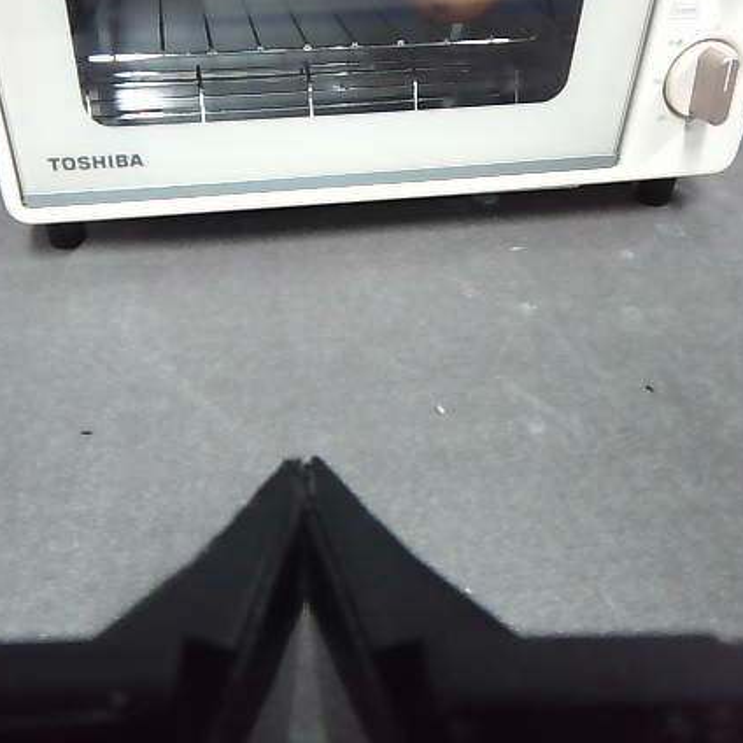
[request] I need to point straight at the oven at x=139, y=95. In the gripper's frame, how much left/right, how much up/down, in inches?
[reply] left by 2.8 in and up by 1.7 in
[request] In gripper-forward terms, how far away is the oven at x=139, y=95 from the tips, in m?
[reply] approx. 0.254 m
